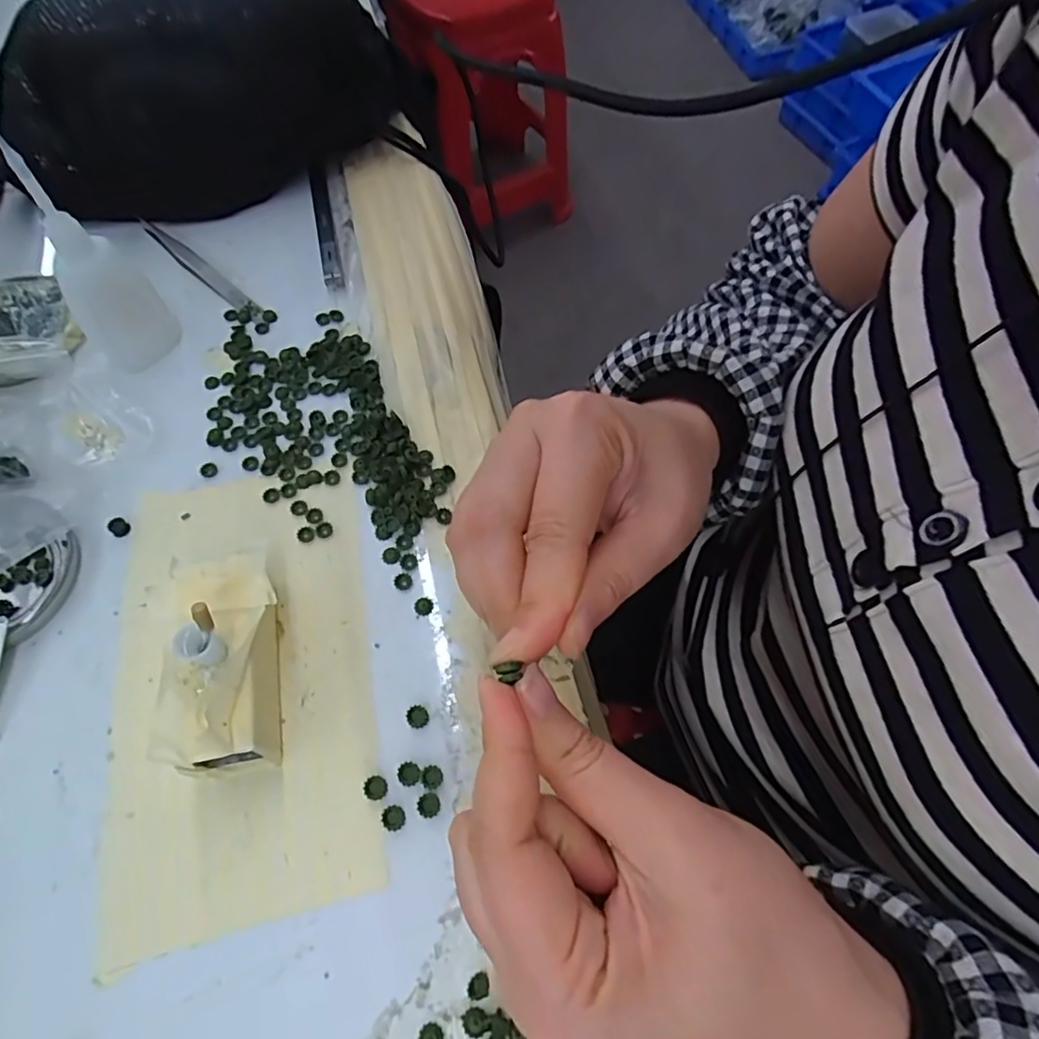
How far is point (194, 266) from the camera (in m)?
0.373
